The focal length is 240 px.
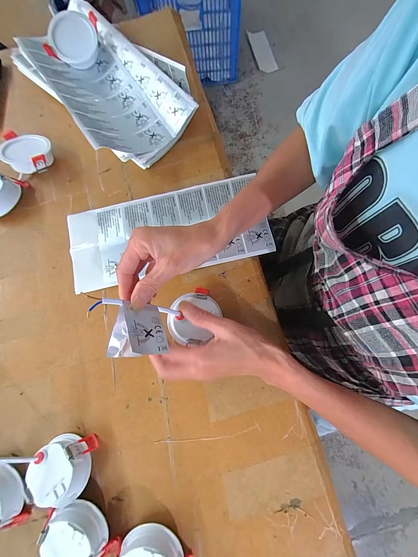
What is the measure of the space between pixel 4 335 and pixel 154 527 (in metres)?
0.315

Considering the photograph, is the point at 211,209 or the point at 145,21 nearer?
the point at 211,209

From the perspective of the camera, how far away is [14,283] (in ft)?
1.212

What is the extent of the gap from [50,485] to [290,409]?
290 millimetres

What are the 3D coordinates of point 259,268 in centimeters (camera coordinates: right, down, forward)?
(7.5, -1.3, 35.2)

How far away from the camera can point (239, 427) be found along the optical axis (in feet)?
0.975

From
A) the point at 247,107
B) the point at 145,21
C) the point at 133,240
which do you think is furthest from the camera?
the point at 247,107

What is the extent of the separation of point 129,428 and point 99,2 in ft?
6.568

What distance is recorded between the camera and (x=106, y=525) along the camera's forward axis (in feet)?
0.900

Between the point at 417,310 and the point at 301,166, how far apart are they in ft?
0.717

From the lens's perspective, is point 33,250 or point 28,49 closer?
point 33,250

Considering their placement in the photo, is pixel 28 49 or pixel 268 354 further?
pixel 28 49

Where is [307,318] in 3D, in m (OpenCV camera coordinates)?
(0.153, 0.063, 0.365)

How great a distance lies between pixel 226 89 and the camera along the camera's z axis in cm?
153.3

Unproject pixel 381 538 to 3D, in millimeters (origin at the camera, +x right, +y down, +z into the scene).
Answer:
(690, 1040, 884)

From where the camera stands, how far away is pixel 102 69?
0.432 meters

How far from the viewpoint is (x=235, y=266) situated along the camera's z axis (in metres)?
0.352

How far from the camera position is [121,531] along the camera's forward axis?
278 millimetres

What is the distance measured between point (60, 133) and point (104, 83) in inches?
4.35

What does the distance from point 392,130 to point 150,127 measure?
335 mm

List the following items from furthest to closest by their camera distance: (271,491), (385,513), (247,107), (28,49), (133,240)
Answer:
(247,107), (385,513), (28,49), (271,491), (133,240)

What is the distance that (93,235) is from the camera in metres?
0.373

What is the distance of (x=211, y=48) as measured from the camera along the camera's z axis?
134.7 cm
